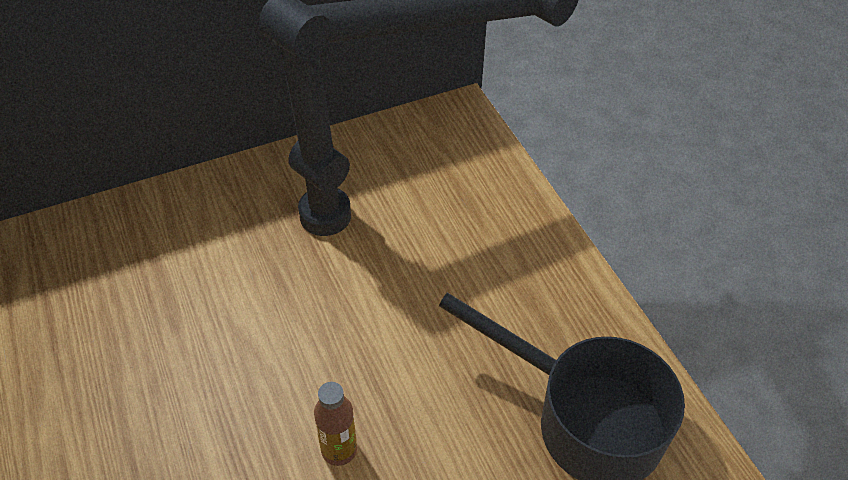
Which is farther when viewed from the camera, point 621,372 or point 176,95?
point 176,95

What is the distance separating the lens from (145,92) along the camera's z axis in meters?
1.31

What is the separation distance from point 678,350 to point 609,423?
989 mm

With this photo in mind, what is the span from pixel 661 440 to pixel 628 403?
6.5 centimetres

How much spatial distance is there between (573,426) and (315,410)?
34.9 centimetres

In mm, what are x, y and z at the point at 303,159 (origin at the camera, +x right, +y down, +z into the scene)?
(-175, -117, 1256)

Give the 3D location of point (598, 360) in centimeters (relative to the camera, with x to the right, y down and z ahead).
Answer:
(23.6, 16.3, 116.8)

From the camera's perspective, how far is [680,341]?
2.09 meters

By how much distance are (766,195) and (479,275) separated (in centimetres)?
139.7

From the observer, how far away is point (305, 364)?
1209 mm

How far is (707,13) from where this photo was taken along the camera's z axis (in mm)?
2918

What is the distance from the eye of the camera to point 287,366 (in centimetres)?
120.7

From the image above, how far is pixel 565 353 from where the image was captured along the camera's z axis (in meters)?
1.11

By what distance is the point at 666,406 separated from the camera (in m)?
1.13

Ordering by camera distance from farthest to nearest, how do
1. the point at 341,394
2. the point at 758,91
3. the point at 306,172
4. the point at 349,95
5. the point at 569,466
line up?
1. the point at 758,91
2. the point at 349,95
3. the point at 306,172
4. the point at 569,466
5. the point at 341,394

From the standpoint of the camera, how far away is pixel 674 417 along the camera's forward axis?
1.10 meters

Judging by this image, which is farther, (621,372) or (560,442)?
(621,372)
